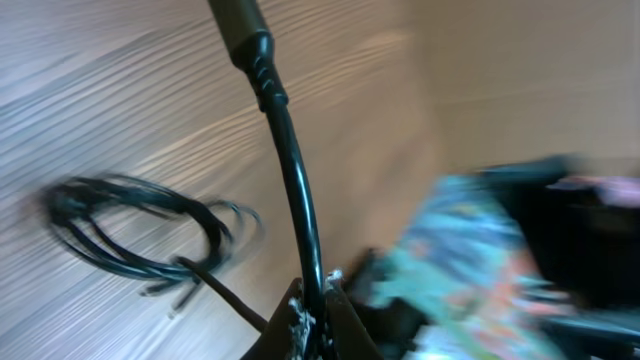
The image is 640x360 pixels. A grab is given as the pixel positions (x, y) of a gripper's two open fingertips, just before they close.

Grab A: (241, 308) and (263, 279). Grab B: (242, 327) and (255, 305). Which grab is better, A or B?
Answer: B

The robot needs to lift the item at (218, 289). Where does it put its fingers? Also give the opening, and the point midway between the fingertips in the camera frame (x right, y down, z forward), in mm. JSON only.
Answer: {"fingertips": [[225, 312], [240, 291]], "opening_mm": 33, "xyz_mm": [-120, 166, 443]}

